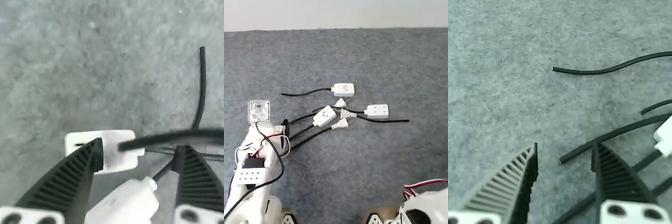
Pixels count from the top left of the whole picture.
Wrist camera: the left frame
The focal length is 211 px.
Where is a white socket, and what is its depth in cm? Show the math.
Location: (112, 163)
Edge pixels: (103, 130), (106, 173)
Size in the image = sqrt((106 - 103)^2 + (173 - 130)^2) = 43 px
Physical size ≈ 3.1 cm
Distance = focal length * physical size / size in the image = 211 * 3.1 / 43 = 15.2 cm
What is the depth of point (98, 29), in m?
0.174
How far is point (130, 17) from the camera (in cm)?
17.8
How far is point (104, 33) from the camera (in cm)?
17.4
